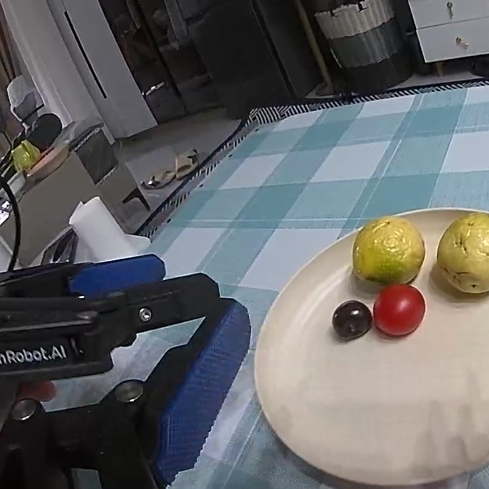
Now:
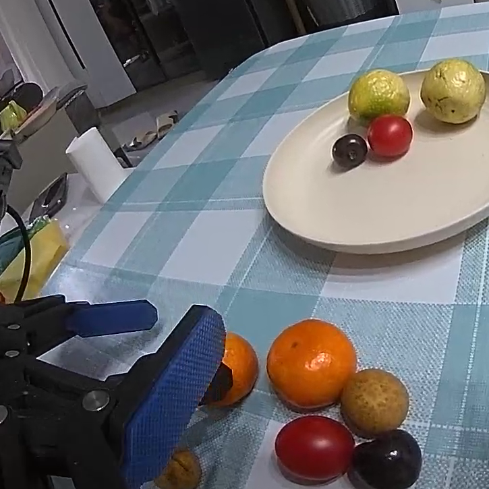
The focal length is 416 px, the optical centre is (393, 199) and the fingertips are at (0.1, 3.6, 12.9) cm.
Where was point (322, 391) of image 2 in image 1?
out of view
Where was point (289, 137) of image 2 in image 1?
[284, 292]
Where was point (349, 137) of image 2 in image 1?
[351, 305]
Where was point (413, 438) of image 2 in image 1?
out of view
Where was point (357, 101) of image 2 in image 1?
[362, 265]
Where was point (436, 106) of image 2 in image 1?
[454, 278]
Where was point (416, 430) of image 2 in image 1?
out of view
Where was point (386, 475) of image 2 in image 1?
out of view
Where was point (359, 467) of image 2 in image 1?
out of view
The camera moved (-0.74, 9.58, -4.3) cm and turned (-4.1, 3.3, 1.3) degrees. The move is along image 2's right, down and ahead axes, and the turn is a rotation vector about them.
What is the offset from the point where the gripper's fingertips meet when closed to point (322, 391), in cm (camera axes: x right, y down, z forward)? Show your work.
Match in image 1: out of view, so can't triangulate
Depth: about 15.8 cm
Right of the camera: about -3.0 cm
Down from the camera: about 8.0 cm
From the fingertips = (right, down, depth) - fingertips = (-3.0, 8.0, 15.8) - (0.1, 3.6, 12.9) = (-3.1, 4.4, 2.9) cm
Would closing now pinch that exact spot? no
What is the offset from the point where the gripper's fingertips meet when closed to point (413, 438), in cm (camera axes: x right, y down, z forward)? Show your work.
Match in image 1: out of view, so can't triangulate
Depth: about 14.1 cm
Right of the camera: about 0.7 cm
Down from the camera: about 9.2 cm
From the fingertips = (right, down, depth) - fingertips = (0.7, 9.2, 14.1) - (0.1, 3.6, 12.9) = (0.6, 5.6, 1.2) cm
Would closing now pinch that exact spot? no
